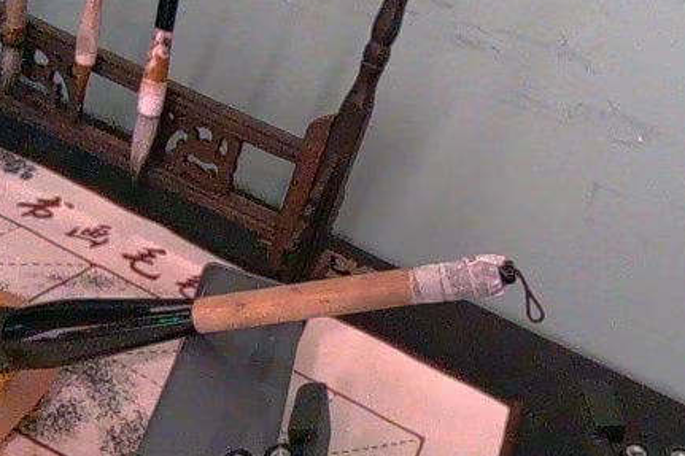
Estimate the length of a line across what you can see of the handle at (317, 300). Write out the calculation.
Actual span ≈ 11.2 cm
Edge pixels: (192, 320), (502, 273)
Apparent span = √((502 - 192)² + (320 - 273)²) = 314 px
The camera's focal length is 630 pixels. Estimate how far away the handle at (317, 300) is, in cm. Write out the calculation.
Distance = focal length · actual span / apparent span = 630 · 11.2 / 314 = 22.5 cm
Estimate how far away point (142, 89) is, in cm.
30.7
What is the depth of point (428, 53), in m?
0.401
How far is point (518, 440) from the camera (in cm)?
34.2
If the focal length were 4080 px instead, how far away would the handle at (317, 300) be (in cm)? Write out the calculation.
Distance = focal length · actual span / apparent span = 4080 · 11.2 / 314 = 145.5 cm
